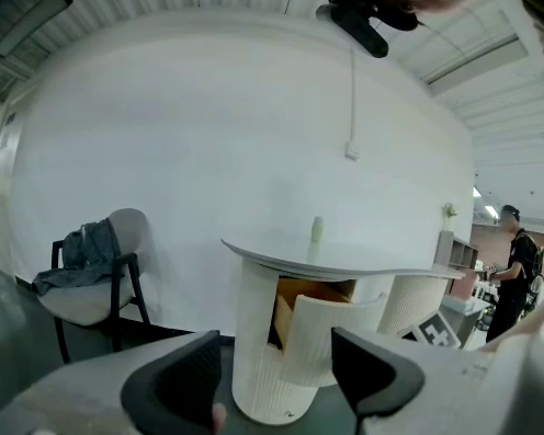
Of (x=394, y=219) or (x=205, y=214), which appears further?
(x=394, y=219)

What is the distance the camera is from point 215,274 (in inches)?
32.53

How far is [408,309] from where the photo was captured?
1.988ft

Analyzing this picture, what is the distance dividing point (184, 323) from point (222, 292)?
1.090ft

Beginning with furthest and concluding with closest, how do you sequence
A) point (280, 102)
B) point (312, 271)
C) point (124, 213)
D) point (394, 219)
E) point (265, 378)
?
point (394, 219), point (280, 102), point (124, 213), point (265, 378), point (312, 271)

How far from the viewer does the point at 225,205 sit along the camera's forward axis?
839 millimetres

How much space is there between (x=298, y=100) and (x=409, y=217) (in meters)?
1.104

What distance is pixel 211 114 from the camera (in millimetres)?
828

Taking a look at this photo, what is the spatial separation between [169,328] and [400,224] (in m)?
1.712

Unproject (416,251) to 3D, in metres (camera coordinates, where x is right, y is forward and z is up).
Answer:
(1.153, 1.050, -0.228)

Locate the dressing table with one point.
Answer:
(340, 255)

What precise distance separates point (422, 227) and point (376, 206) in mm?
552

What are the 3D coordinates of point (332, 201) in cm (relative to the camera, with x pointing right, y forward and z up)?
(35.0, 93.1, 10.1)

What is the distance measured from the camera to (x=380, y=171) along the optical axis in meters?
0.987

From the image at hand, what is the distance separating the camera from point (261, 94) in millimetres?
868

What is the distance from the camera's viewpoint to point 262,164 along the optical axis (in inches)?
34.23

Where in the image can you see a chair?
[83,307]

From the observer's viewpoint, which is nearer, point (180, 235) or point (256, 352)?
point (256, 352)

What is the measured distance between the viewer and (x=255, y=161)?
2.834 feet
